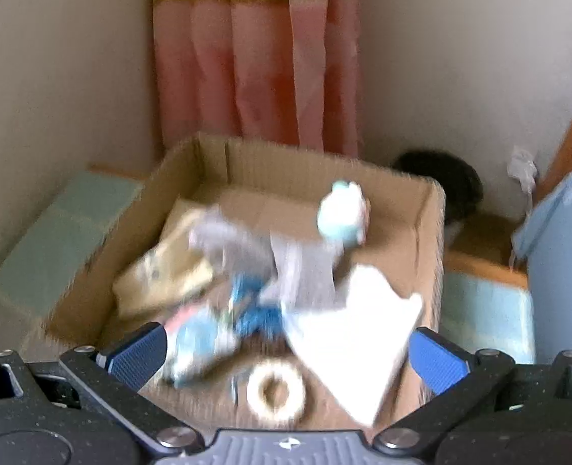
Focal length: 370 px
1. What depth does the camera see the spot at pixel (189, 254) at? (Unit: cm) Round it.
roughly 32cm
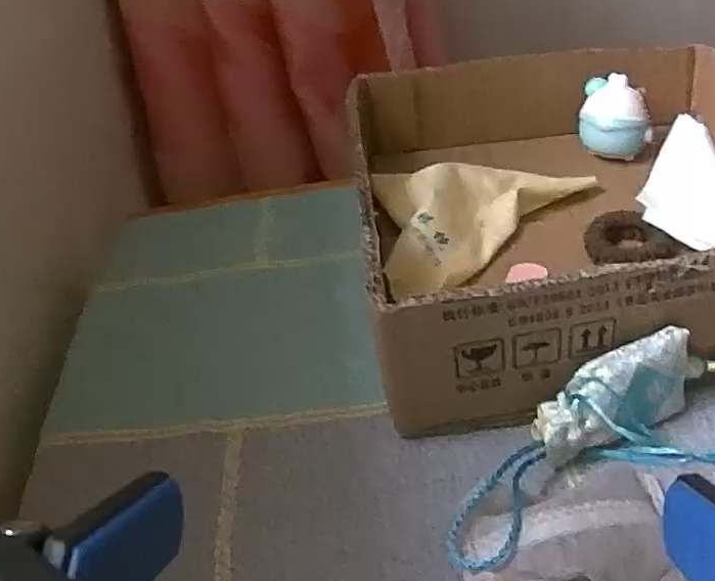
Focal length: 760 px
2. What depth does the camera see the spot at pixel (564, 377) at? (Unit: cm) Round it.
roughly 32cm
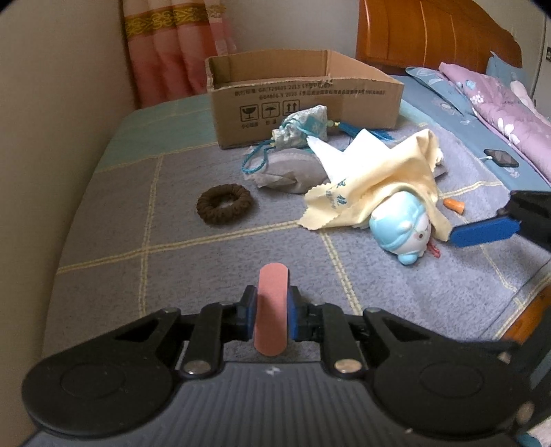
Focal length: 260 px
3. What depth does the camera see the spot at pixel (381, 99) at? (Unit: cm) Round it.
roughly 28cm
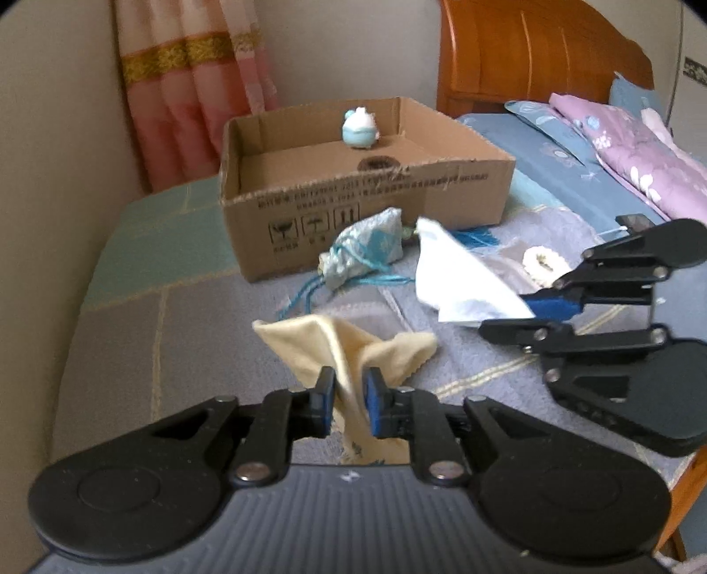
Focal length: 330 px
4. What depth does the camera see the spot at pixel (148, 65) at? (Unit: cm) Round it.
roughly 42cm
